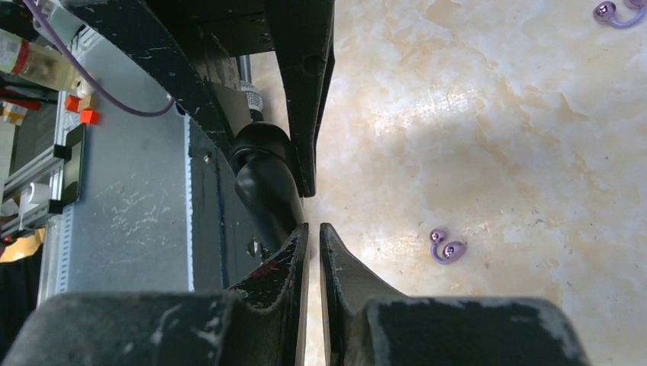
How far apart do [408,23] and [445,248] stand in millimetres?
224

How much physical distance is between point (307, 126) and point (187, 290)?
370 millimetres

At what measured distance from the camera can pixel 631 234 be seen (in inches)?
8.49

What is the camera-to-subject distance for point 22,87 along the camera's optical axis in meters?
2.79

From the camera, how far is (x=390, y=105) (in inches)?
12.81

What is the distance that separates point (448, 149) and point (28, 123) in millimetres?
4187

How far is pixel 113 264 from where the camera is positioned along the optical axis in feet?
1.73

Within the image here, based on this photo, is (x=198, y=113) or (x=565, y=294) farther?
(x=565, y=294)

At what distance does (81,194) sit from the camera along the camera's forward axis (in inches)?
24.80

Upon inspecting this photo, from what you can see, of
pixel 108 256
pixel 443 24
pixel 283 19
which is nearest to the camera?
pixel 283 19

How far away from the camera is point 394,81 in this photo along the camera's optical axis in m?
0.33

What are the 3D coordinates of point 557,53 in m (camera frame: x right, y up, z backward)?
(0.183, 0.103, -0.256)

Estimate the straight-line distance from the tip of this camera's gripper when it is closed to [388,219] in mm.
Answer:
170

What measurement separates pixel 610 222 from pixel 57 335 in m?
0.29

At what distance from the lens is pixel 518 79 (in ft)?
0.88

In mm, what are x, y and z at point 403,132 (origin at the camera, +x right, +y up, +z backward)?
(75, 50, -313)

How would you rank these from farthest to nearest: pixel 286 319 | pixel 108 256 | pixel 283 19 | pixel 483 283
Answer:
1. pixel 108 256
2. pixel 483 283
3. pixel 283 19
4. pixel 286 319

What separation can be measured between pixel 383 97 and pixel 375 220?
123 mm

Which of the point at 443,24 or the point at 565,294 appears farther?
the point at 443,24

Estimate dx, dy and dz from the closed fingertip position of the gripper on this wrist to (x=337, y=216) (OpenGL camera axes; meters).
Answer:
(0.018, -0.011, -0.186)

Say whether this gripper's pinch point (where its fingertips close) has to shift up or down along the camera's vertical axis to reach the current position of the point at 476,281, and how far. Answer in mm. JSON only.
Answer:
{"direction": "down", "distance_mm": 56}

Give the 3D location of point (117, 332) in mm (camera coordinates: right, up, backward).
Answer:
(-20, -14, -31)

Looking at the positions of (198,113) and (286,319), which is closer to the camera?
(286,319)

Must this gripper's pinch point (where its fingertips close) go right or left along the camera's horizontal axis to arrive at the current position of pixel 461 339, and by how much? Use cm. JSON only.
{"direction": "right", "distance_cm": 1.7}

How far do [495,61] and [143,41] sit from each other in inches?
10.89

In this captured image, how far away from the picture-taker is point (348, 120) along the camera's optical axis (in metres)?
0.35

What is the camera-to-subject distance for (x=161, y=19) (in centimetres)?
9.6
